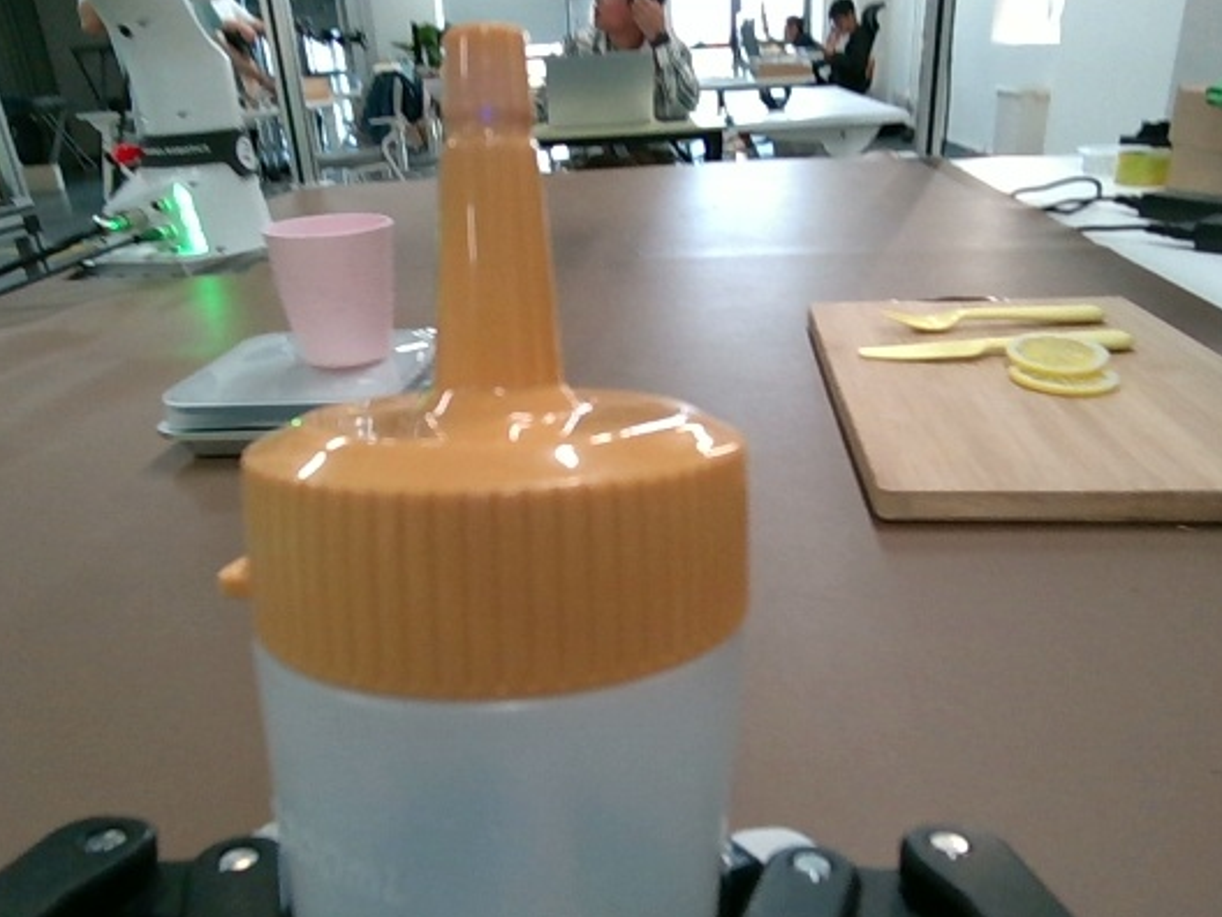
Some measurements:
Planning a pinch grasp on the pink cup: how wide is it?
=> Just about 2.6 inches.
Does the bottle near (x=491, y=570) or the cutting board sit farther from the camera?
=> It would be the cutting board.
How far would I have to move to get from the pink cup near (x=332, y=262) to the bottle near (x=491, y=570) in a straight line?
=> About 18.9 inches apart.
I want to know how far the pink cup is from the camera.
=> 20.2 inches, roughly.
